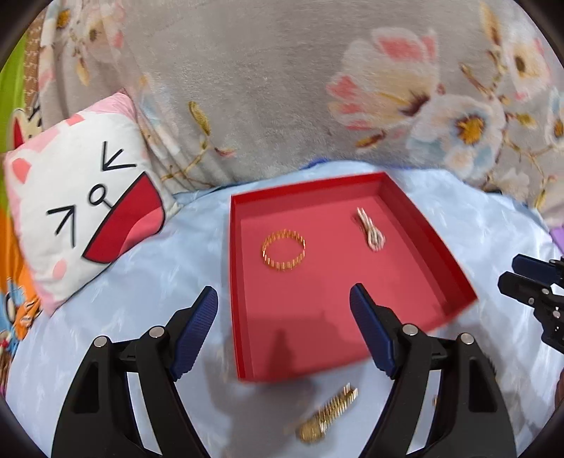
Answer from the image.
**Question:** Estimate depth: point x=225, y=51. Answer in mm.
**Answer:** 233

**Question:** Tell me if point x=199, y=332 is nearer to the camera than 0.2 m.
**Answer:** yes

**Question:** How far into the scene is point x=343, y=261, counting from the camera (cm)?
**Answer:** 26.2

